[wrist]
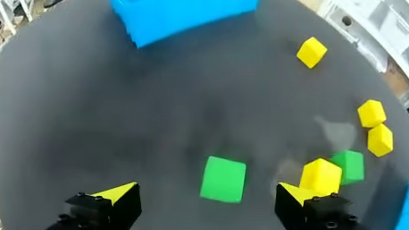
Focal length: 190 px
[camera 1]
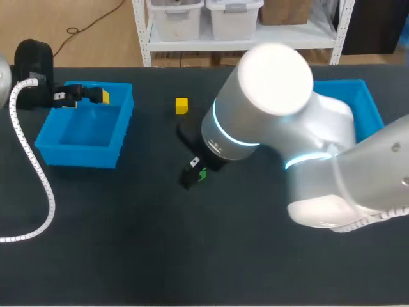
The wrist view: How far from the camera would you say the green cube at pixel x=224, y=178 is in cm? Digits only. 12.9
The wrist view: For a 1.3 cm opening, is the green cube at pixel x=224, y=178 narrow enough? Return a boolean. False
